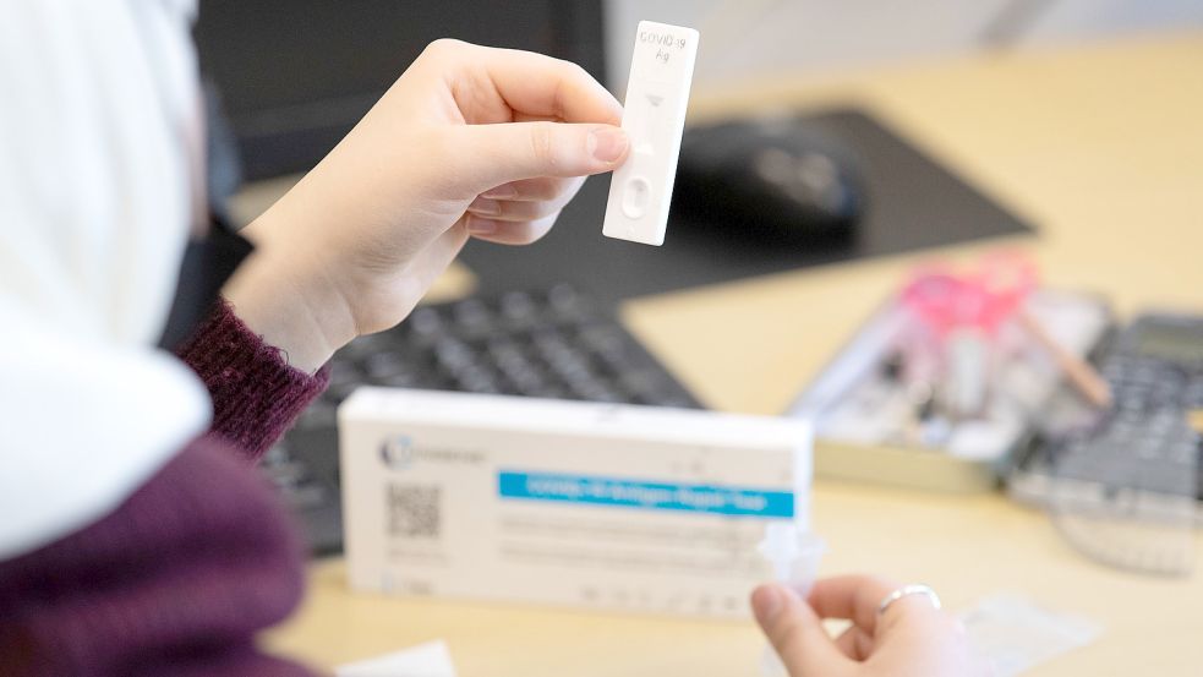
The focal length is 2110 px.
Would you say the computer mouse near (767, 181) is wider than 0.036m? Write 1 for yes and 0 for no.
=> 1
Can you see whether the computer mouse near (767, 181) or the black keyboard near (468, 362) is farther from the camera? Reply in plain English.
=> Checking the computer mouse near (767, 181) against the black keyboard near (468, 362), the farther from the camera turns out to be the computer mouse.
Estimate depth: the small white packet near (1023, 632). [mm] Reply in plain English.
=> Along the camera's viewing axis, the small white packet near (1023, 632) is 754mm out.
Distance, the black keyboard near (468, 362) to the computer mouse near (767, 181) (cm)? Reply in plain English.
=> Between the black keyboard near (468, 362) and the computer mouse near (767, 181), the distance is 22.9cm.
